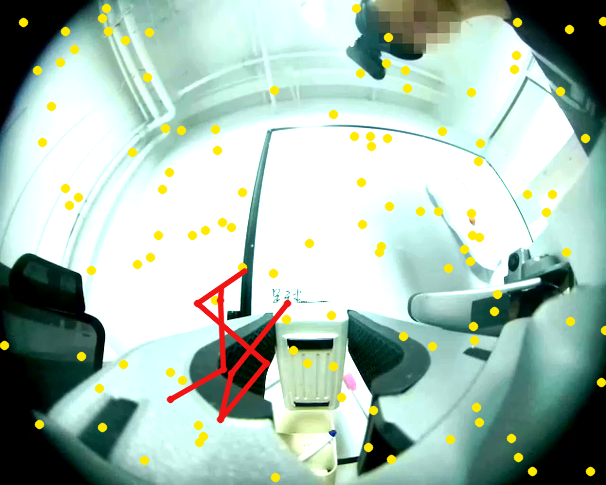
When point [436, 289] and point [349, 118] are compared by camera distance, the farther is point [349, 118].
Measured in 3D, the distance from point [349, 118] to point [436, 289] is 1550 mm.
